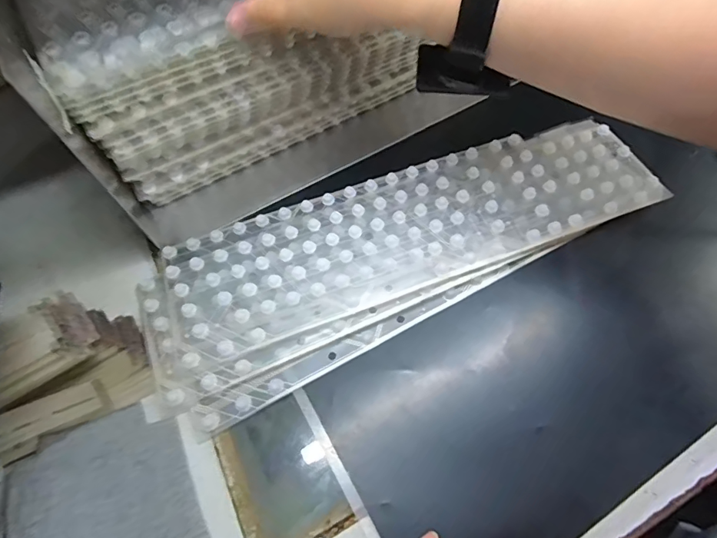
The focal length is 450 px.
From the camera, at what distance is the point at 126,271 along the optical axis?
380mm

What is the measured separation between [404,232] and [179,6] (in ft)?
0.75

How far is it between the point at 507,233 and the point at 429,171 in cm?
8.9

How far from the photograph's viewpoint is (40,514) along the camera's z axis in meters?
0.28

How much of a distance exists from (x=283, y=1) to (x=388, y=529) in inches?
13.05

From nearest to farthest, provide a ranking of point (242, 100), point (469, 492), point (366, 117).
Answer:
point (469, 492) < point (242, 100) < point (366, 117)

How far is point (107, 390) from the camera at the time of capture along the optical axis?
1.053ft

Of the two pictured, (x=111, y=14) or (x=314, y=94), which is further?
(x=314, y=94)

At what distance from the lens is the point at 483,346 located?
0.31m

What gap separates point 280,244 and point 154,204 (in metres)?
0.12

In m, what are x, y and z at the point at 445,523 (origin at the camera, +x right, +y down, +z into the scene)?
(0.052, 0.150, 0.265)

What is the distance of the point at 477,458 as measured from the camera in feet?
0.93

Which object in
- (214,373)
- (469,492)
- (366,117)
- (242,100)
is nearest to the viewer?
(469,492)

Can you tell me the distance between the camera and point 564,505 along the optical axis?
264mm

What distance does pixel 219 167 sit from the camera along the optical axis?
40.5 centimetres

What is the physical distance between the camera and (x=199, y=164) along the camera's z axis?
0.39 m

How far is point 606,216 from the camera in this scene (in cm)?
35.4

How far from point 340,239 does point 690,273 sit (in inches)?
10.97

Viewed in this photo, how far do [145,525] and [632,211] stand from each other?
411mm

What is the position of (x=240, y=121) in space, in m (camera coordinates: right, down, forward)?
(-0.099, -0.126, 0.385)

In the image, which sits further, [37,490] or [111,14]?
[111,14]

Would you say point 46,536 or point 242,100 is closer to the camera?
point 46,536

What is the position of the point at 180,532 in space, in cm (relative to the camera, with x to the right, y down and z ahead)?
(-10.4, 15.5, 27.4)
